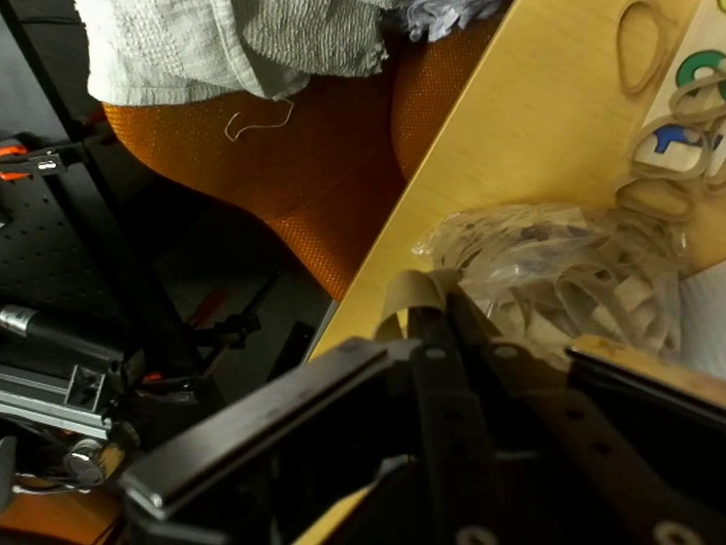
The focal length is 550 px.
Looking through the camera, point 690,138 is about 35.0 cm away.
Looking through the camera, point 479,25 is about 59.7 cm away.
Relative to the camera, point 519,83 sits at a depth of 37.3 cm.
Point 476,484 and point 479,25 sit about 60.6 cm from each other.
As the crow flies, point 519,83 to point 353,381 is 32.0 cm.
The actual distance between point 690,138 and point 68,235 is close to 52.8 cm.
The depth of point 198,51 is 39.8 cm.
